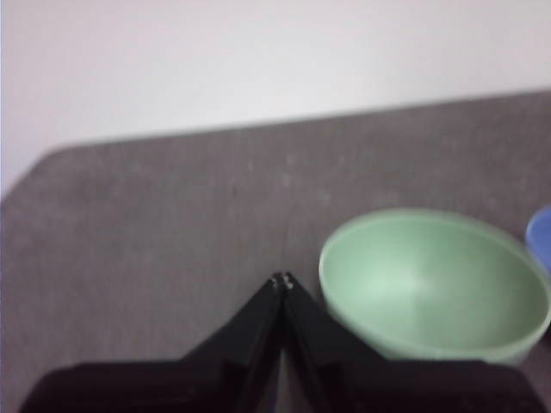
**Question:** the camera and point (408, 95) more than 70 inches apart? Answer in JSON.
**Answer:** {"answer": false}

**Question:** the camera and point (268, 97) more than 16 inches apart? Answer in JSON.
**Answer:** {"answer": true}

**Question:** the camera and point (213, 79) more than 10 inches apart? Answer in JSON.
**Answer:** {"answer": true}

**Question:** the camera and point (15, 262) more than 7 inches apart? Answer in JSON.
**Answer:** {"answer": true}

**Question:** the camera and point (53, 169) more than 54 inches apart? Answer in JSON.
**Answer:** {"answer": false}

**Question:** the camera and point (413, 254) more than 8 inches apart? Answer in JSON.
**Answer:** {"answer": true}

